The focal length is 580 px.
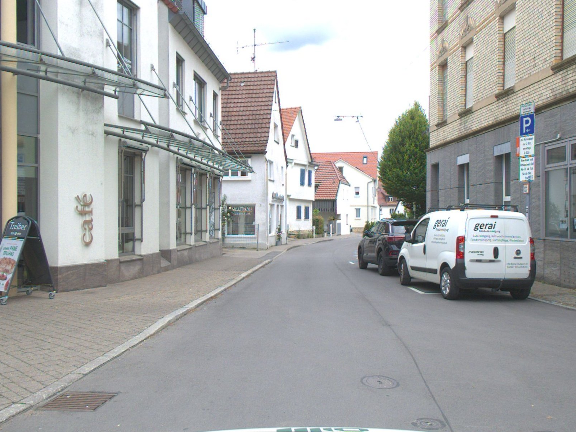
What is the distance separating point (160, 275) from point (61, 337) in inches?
302

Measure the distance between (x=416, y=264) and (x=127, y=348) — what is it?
7845 mm

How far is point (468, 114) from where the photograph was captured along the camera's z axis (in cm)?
1889

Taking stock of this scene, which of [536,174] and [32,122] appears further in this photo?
[536,174]

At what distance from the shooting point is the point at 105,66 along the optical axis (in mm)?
12844

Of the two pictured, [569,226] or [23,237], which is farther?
[569,226]

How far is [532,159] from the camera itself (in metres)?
12.2

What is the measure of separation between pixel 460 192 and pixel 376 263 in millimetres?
4394

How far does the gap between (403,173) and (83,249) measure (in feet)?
117

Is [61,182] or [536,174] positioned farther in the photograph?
[536,174]

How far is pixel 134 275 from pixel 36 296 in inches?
135

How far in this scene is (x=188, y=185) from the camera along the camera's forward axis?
1931cm

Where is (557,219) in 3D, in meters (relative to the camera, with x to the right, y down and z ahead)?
(6.37, 0.07, 13.72)

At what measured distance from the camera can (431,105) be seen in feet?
75.2

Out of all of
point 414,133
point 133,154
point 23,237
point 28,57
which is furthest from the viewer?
point 414,133

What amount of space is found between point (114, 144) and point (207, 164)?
803 cm

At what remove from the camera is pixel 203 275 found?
15.5 metres

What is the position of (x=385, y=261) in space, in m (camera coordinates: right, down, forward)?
(2.65, 1.19, 15.89)

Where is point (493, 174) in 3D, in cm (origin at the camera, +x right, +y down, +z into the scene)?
(591, -115, 1671)

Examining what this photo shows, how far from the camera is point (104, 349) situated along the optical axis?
22.3ft

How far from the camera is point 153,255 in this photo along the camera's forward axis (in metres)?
15.0

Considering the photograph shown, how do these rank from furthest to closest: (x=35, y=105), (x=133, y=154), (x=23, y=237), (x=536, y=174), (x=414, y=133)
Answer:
(x=414, y=133)
(x=133, y=154)
(x=536, y=174)
(x=35, y=105)
(x=23, y=237)

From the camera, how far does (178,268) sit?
17.3m
